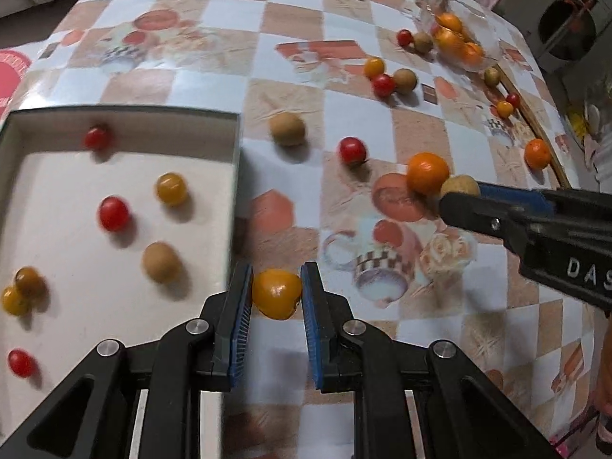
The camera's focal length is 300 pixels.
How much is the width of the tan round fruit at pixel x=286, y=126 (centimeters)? Something like 2.7 cm.
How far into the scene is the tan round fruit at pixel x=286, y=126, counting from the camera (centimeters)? 20.8 cm or so.
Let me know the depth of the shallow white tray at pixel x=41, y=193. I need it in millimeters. Maybe 181 mm.
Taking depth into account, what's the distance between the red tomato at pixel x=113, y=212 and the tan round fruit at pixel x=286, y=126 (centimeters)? Approximately 13.2 cm.
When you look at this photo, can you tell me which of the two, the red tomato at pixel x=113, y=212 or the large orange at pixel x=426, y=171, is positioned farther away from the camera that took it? The more distant is the large orange.
